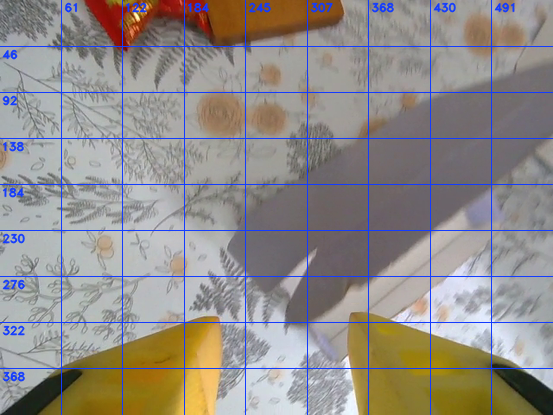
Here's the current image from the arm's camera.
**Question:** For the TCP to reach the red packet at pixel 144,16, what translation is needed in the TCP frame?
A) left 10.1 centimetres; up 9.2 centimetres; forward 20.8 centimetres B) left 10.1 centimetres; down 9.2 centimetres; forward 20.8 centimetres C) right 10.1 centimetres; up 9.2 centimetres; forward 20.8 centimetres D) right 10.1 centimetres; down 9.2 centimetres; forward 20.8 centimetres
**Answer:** A

